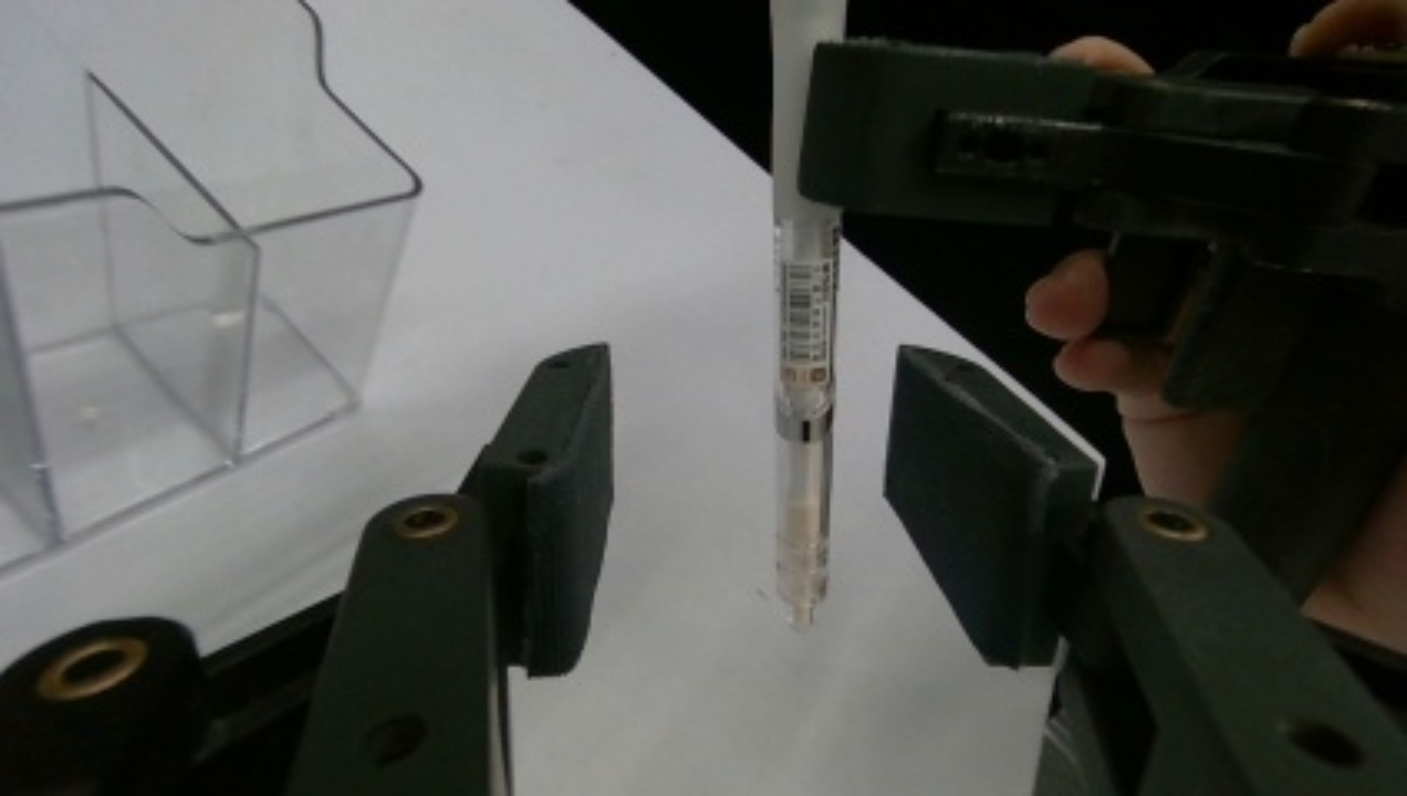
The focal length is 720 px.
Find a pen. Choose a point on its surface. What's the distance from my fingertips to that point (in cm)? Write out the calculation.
Where the fingertips would meet: pixel (768, 411), depth ≈ 11.2 cm
Pen: pixel (808, 465), depth ≈ 14.3 cm
Ahead = object depth - fingertip depth = 14.3 - 11.2 = 3.1 cm
Right of the fingertips ≈ 1.1 cm
Down from the fingertips ≈ 1.1 cm
Straight-line distance = sqrt(ahead^2 + right^2 + down^2) = sqrt(3.1^2 + 1.1^2 + 1.1^2) = 3.5 cm
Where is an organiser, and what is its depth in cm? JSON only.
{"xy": [184, 187], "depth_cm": 15.1}
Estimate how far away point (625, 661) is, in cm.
22.0
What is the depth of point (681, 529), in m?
0.26
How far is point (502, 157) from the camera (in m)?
0.36
